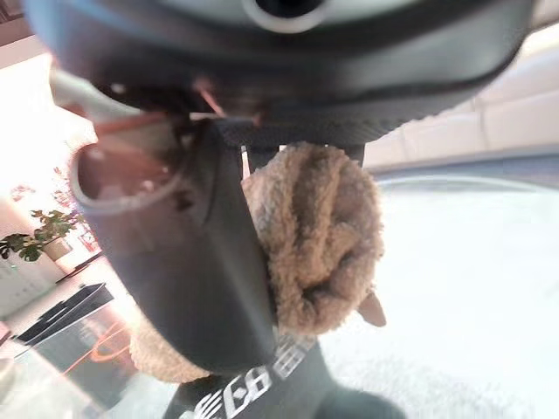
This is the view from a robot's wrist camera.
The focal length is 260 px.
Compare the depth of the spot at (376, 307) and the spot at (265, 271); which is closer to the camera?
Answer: The spot at (265, 271)
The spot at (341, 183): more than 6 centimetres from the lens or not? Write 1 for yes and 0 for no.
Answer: 1
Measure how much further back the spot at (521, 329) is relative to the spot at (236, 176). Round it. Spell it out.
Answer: Six centimetres
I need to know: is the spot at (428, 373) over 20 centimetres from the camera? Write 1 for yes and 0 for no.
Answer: 0
